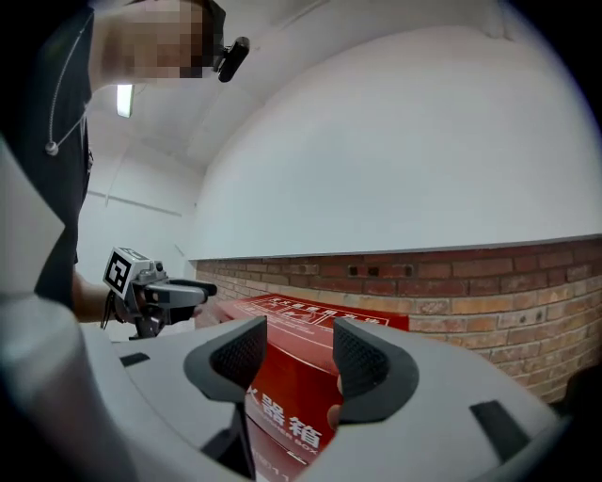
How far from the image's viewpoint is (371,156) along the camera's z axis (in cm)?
41.0

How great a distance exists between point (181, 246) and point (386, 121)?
2.717m

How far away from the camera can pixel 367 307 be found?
18.53 inches

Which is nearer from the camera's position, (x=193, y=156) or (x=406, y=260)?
(x=406, y=260)

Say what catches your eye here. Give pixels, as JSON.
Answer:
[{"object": "box", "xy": [302, 382]}]

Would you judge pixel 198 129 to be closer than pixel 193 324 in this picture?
Yes

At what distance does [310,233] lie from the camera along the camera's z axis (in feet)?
1.683

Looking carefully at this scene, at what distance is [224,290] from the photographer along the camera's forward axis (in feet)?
3.935

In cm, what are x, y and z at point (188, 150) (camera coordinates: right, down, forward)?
(-182.3, -151.4, 172.6)

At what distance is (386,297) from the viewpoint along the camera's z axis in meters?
0.437

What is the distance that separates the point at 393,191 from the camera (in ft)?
1.162

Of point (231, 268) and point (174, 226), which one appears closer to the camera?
point (231, 268)

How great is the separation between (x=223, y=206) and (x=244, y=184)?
1.120 ft

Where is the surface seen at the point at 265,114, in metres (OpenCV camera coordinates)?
(-0.325, -1.212, 1.056)

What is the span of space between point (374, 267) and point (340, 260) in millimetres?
139

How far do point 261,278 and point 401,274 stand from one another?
0.757 metres

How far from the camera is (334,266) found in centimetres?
58.3

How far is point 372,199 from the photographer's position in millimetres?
391
